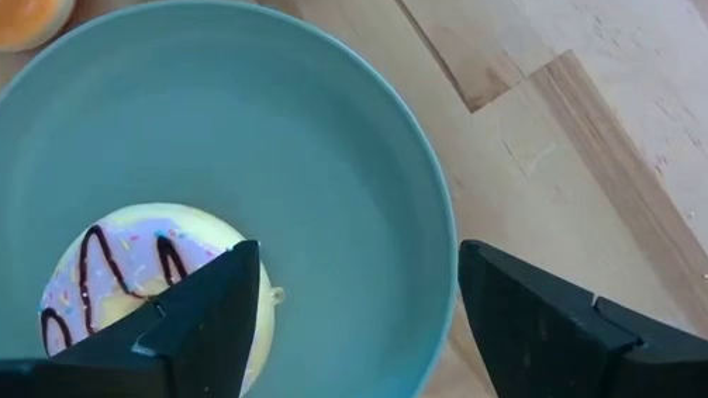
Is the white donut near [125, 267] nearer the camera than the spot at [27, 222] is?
Yes
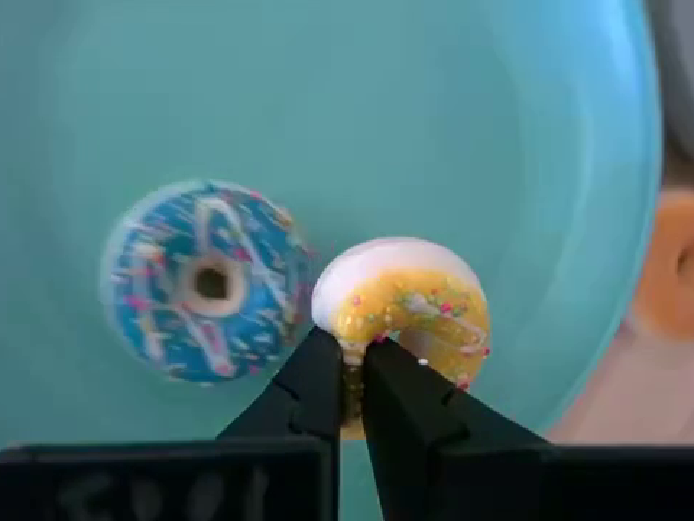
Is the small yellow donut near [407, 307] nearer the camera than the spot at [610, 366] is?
Yes
